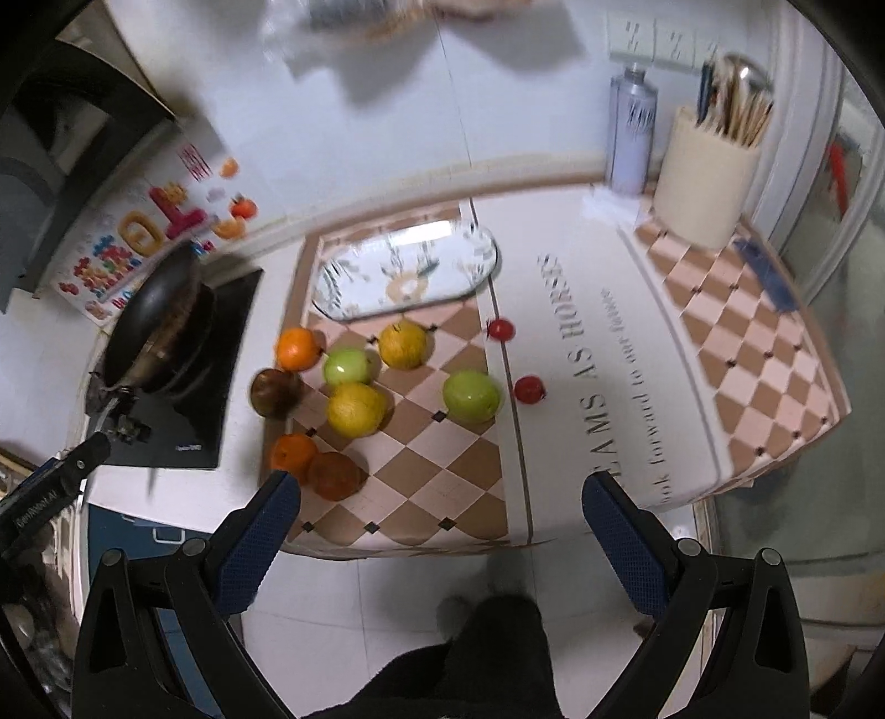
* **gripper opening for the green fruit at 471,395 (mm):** 59
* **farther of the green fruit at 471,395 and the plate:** plate
